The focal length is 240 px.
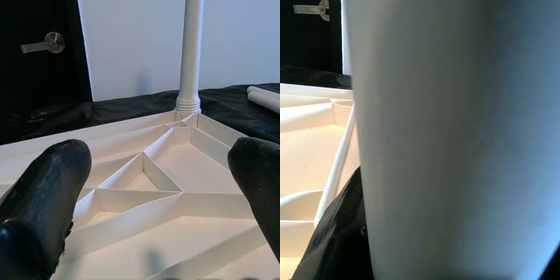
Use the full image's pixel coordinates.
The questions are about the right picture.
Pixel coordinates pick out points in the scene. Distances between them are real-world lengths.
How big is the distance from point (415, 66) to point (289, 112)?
1.060 ft

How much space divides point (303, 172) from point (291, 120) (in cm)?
11.8

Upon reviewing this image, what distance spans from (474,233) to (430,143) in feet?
0.082

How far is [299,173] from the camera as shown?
22.3 centimetres

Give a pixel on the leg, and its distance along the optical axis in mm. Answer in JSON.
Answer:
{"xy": [461, 140], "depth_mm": 49}

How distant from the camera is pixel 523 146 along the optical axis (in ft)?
0.161

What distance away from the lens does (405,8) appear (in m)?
0.045

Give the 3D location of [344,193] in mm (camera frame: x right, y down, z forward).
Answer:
(-22, 16, 68)

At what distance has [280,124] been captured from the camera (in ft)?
0.985

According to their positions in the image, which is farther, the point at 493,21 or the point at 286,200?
the point at 286,200

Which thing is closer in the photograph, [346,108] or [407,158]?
[407,158]

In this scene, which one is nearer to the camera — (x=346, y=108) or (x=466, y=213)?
(x=466, y=213)

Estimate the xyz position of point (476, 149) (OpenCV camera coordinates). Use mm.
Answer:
(12, 2, 49)

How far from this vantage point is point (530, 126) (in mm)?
48

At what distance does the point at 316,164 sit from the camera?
0.241 metres

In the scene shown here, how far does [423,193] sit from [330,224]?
0.089ft

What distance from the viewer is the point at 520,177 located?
51 millimetres

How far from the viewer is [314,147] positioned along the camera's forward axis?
0.274 m
